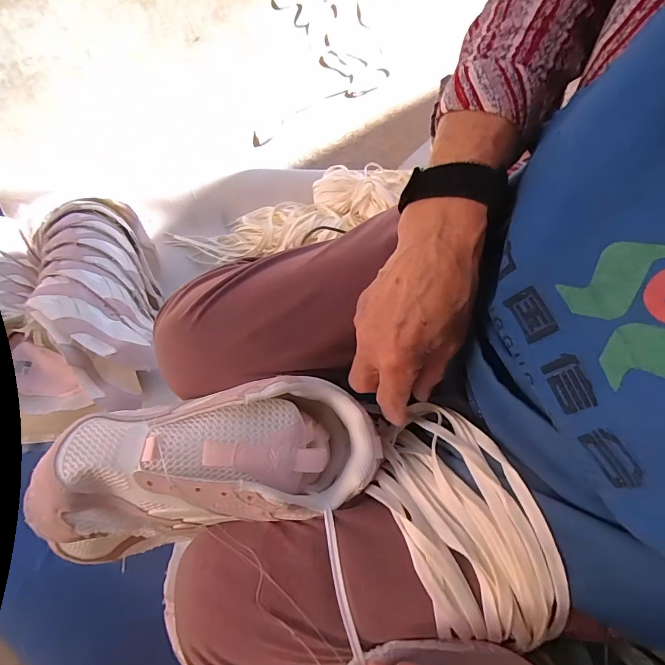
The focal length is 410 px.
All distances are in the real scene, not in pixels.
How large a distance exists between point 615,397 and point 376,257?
185 millimetres

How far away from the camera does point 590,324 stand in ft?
0.681

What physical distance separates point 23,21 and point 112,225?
1040 millimetres

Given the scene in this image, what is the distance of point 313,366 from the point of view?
32.0 cm

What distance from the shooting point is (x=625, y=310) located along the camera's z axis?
19.4 cm

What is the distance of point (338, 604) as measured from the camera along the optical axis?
257 mm

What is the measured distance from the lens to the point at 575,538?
24.1cm

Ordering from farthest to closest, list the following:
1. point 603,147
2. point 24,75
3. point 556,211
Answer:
point 24,75
point 556,211
point 603,147

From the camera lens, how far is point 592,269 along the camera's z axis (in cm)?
20.2

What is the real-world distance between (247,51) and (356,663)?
119.1cm

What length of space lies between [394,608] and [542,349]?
0.183m

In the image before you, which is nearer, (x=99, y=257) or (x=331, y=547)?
(x=331, y=547)

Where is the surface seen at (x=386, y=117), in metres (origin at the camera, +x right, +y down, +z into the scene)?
(0.117, -0.466, 0.888)

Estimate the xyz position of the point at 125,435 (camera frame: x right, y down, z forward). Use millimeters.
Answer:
(-136, 68, 270)

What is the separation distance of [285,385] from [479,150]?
18.6 cm

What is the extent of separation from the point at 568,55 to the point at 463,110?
68 millimetres

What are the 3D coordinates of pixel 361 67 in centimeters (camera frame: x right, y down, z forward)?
(6.9, -62.2, 96.2)

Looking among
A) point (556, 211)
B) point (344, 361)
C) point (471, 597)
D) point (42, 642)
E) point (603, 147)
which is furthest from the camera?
point (42, 642)

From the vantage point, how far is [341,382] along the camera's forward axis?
335 mm

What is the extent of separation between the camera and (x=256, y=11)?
3.536 feet

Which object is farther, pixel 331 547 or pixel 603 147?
pixel 331 547

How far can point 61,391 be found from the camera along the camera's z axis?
66.2 centimetres
